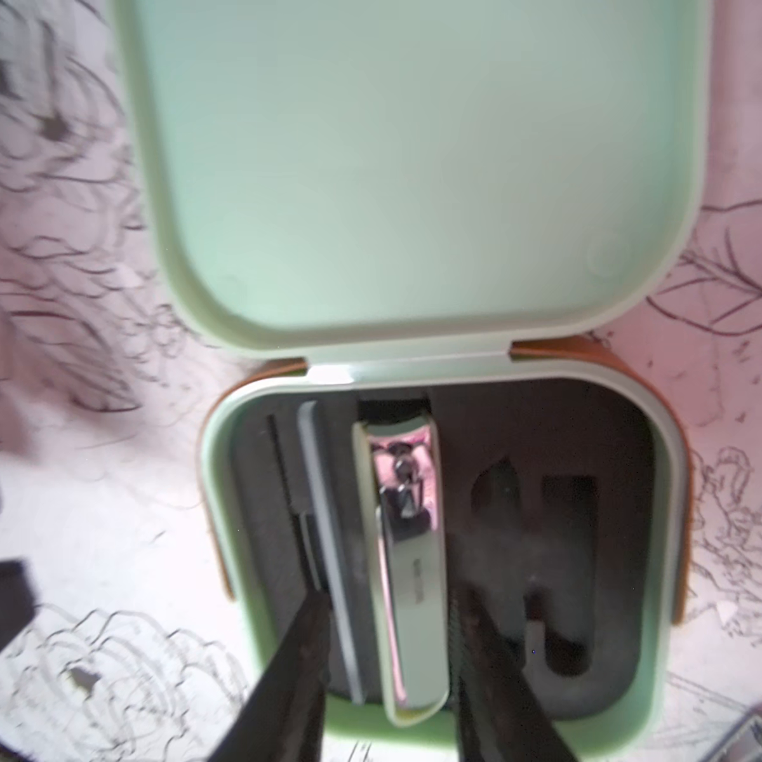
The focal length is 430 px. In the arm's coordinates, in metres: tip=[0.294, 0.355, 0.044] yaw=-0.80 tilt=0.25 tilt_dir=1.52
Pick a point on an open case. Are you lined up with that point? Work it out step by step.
Open case: at (409, 166)
Spot straight below the gripper: (398, 588)
Gap right in the picture ≈ 0.000 m
Gap up in the picture ≈ 0.088 m
Picture right, in the arm's axes = (cos(yaw), sin(yaw)) = (cos(-0.80), sin(-0.80)) = (0.697, -0.717)
Picture up, in the arm's axes = (-sin(yaw), cos(yaw)) = (0.717, 0.697)
Move = gap right × picture right + gap up × picture up = 0.000 × (0.697, -0.717) + 0.088 × (0.717, 0.697) = (0.063, 0.061) m
New position = tip + move = (0.294, 0.355) + (0.063, 0.061) = (0.357, 0.416) m
Distance to move = √(0.063² + 0.061²) = 0.088 m
Lined up (within 0.02 m)? 0.088 ≥ 0.02, so no
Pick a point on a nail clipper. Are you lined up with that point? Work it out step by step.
Nail clipper: at (406, 561)
Spot straight below the gripper: (398, 588)
Gap right in the picture ≈ 0.001 m
Gap up in the picture ≈ 0.007 m
Picture right, in the arm's axes = (cos(yaw), sin(yaw)) = (cos(-0.80), sin(-0.80)) = (0.697, -0.717)
Picture up, in the arm's axes = (-sin(yaw), cos(yaw)) = (0.717, 0.697)
Move = gap right × picture right + gap up × picture up = 0.001 × (0.697, -0.717) + 0.007 × (0.717, 0.697) = (0.006, 0.004) m
New position = tip + move = (0.294, 0.355) + (0.006, 0.004) = (0.300, 0.359) m
Distance to move = √(0.006² + 0.004²) = 0.007 m
Lined up (within 0.02 m)? 0.007 < 0.02, so yes
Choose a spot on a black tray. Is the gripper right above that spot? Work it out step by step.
Black tray: at (623, 475)
Spot straight below the gripper: (398, 588)
Gap right in the picture ≈ 0.048 m
Gap up in the picture ≈ 0.028 m
Picture right, in the arm's axes = (cos(yaw), sin(yaw)) = (cos(-0.80), sin(-0.80)) = (0.697, -0.717)
Picture up, in the arm's axes = (-sin(yaw), cos(yaw)) = (0.717, 0.697)
Move = gap right × picture right + gap up × picture up = 0.048 × (0.697, -0.717) + 0.028 × (0.717, 0.697) = (0.054, -0.015) m
New position = tip + move = (0.294, 0.355) + (0.054, -0.015) = (0.348, 0.340) m
Distance to move = √(0.054² + (-0.015)²) = 0.056 m
Lined up (within 0.02 m)? 0.056 ≥ 0.02, so no
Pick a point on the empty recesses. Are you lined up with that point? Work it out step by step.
Empty recesses: at (568, 528)
Spot straight below the gripper: (398, 588)
Gap right in the picture ≈ 0.038 m
Gap up in the picture ≈ 0.015 m
Picture right, in the arm's axes = (cos(yaw), sin(yaw)) = (cos(-0.80), sin(-0.80)) = (0.697, -0.717)
Picture up, in the arm's axes = (-sin(yaw), cos(yaw)) = (0.717, 0.697)
Move = gap right × picture right + gap up × picture up = 0.038 × (0.697, -0.717) + 0.015 × (0.717, 0.697) = (0.037, -0.017) m
New position = tip + move = (0.294, 0.355) + (0.037, -0.017) = (0.331, 0.338) m
Distance to move = √(0.037² + (-0.017)²) = 0.041 m
Lined up (within 0.02 m)? 0.041 ≥ 0.02, so no
